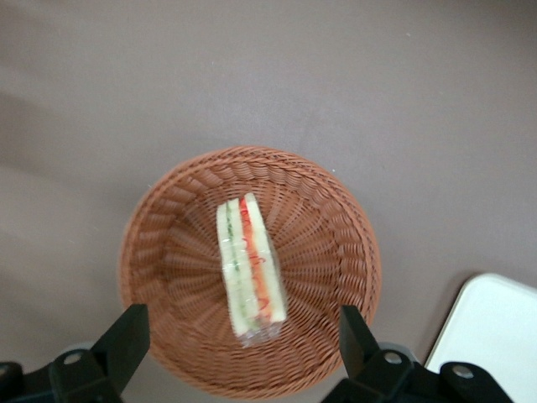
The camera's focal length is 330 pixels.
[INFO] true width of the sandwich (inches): 2.2
